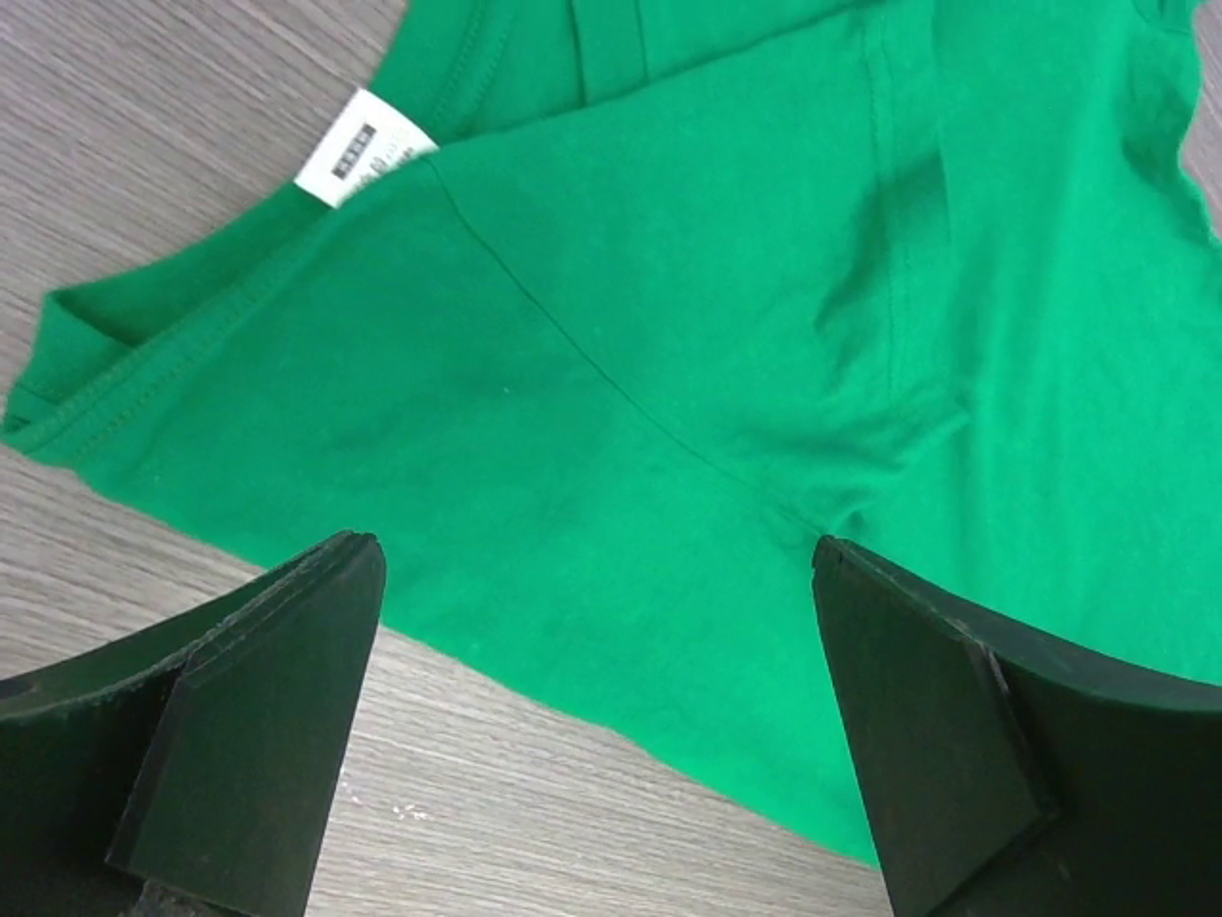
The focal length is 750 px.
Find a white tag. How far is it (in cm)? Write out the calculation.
Position in the image: (371, 138)
Edge pixels: (335, 205), (400, 113)
Apparent size = √((400 − 335)² + (205 − 113)²) = 113 px
Real size ≈ 3.0 cm
Distance from the camera = focal length × real size / apparent size = 750 × 3.0 / 113 = 19.9 cm
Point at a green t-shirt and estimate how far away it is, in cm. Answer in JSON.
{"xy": [745, 285], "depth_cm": 24.6}
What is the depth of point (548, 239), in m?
0.216
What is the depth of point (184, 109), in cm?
17.8
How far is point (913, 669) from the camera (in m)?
0.103
